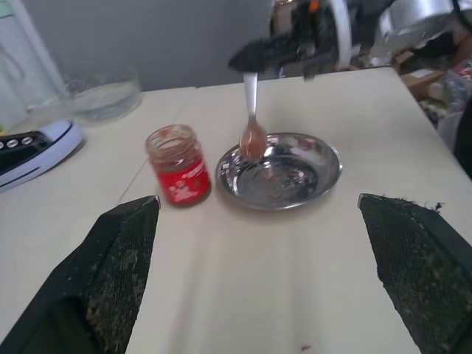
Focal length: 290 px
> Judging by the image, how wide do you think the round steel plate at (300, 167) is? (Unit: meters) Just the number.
0.138
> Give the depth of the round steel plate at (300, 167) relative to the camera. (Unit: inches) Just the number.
13.6
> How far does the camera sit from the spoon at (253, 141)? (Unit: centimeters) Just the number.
29.4
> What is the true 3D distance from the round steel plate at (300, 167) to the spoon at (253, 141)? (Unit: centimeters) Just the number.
8.2
